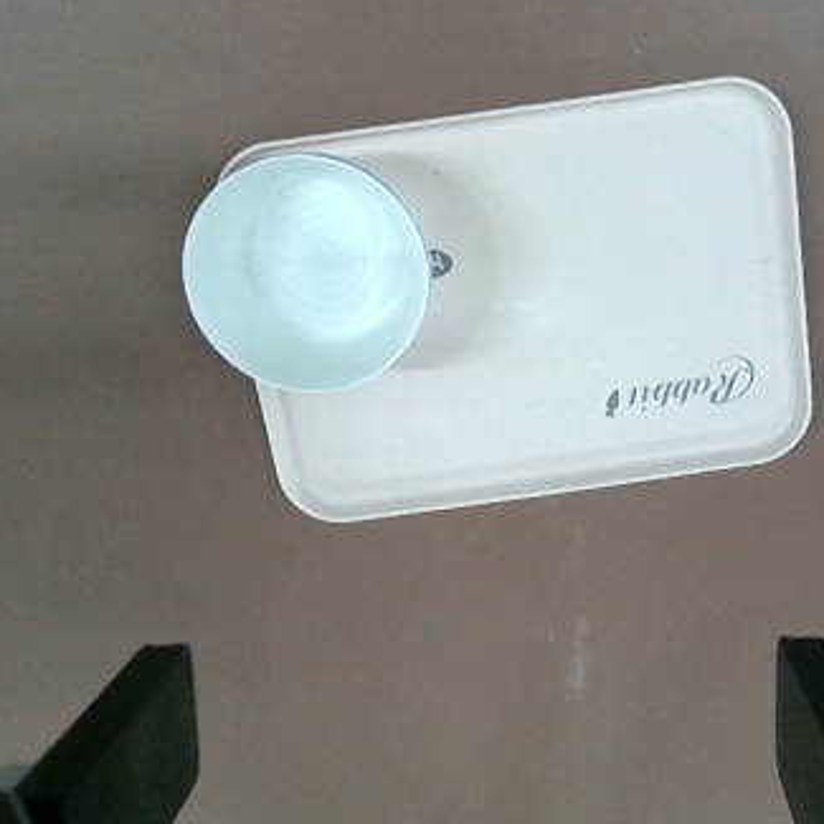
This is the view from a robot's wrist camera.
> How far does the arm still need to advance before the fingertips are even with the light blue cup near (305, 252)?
Roughly 14.1 inches.
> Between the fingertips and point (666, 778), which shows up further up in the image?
The fingertips.
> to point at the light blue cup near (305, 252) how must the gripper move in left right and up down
Left by 4.7 inches / up by 2.0 inches.
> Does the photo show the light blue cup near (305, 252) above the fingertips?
Yes.
